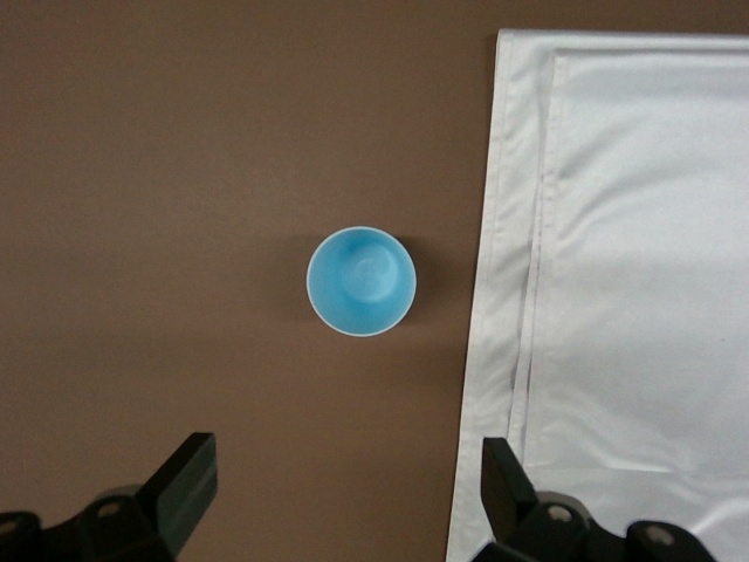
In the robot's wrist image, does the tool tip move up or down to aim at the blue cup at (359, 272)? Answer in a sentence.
To point straight at the blue cup at (359, 272), the robot's hand shifts in its camera picture up.
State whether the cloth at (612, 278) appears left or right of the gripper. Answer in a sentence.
Relative to the gripper, the cloth at (612, 278) is on the right.
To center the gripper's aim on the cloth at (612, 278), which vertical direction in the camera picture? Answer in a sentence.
As shown by the wrist cam, the gripper reaches the cloth at (612, 278) in aim by moving up.
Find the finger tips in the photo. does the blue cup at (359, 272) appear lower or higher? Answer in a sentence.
The blue cup at (359, 272) is higher in the photo.
